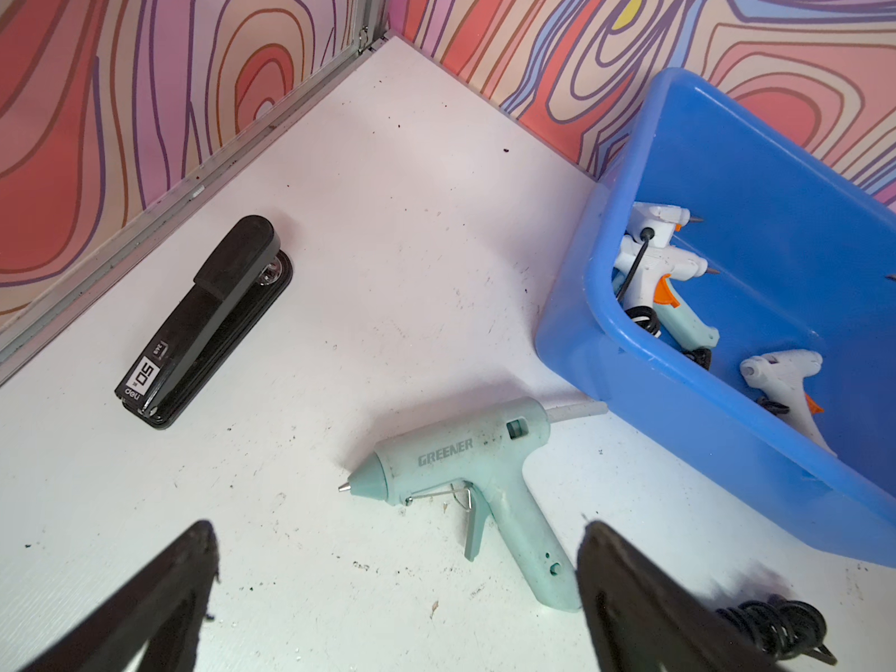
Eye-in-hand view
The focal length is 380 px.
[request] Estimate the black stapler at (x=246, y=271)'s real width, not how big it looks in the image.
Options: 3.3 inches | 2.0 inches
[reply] 2.0 inches
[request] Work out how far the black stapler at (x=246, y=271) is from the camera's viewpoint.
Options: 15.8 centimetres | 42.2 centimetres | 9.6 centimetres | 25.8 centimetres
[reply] 25.8 centimetres
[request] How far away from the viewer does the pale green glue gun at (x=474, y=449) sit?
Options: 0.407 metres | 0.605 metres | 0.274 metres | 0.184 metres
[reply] 0.274 metres
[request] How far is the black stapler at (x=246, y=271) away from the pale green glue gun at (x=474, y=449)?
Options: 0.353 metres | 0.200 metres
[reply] 0.200 metres
